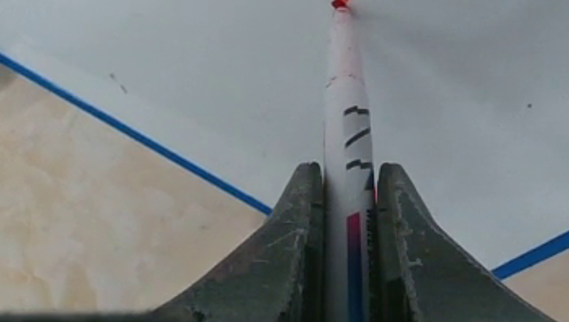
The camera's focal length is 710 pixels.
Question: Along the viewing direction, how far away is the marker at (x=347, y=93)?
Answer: Estimated at 150 mm.

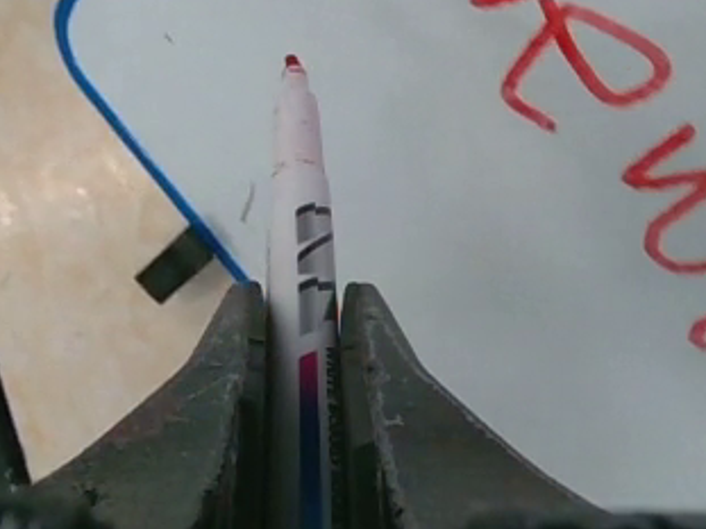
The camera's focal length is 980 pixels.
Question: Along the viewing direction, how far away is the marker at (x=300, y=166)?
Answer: Estimated at 155 mm.

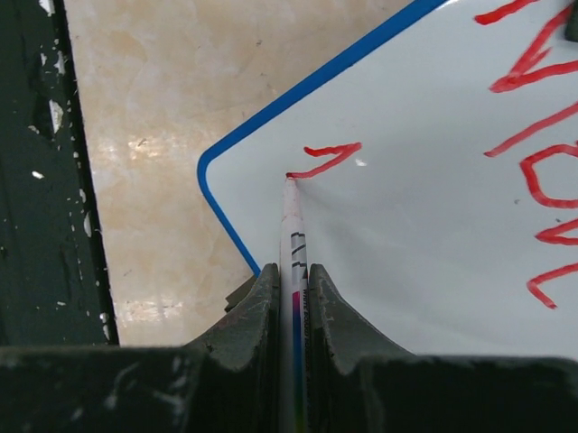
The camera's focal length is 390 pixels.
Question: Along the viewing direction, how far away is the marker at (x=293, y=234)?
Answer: Estimated at 146 mm.

